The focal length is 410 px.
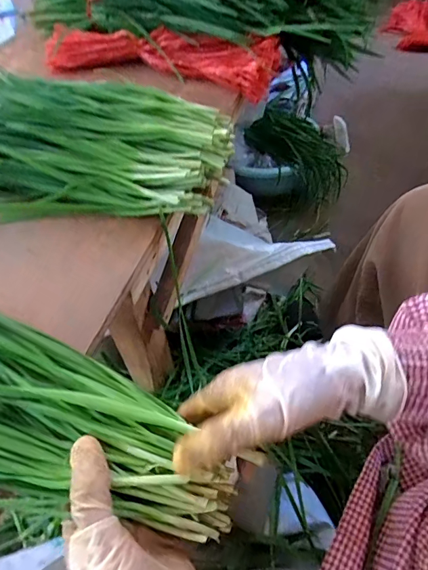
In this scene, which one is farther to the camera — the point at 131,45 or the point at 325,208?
the point at 325,208

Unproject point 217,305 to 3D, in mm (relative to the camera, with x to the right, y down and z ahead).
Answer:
(6, 38, 755)

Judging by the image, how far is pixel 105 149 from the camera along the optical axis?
0.39 metres

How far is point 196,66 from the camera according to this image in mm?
532

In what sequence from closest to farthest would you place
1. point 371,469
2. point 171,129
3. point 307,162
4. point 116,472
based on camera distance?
point 116,472, point 371,469, point 171,129, point 307,162

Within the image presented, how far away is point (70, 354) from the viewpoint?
273 mm

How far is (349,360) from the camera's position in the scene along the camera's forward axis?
0.24m

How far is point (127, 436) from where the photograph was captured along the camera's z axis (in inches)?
9.19

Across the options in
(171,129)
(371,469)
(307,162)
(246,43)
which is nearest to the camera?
(371,469)

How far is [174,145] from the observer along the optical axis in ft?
1.25

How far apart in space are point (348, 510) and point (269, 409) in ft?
0.54

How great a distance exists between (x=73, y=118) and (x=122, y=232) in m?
0.13

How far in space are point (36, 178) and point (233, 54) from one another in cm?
30.0

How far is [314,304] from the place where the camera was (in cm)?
86.6

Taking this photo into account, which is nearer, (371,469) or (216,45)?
(371,469)

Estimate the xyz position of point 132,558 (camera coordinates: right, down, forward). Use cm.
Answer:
(-3.9, 13.2, 19.6)

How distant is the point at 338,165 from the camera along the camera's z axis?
950 mm

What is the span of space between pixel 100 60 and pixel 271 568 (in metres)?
0.69

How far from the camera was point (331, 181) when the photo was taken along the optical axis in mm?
952

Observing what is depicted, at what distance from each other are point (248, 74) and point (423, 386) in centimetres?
42.0

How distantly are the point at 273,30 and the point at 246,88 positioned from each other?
0.245ft

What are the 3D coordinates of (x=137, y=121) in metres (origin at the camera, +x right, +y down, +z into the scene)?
(-0.074, -0.157, 0.390)

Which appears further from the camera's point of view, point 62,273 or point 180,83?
point 180,83
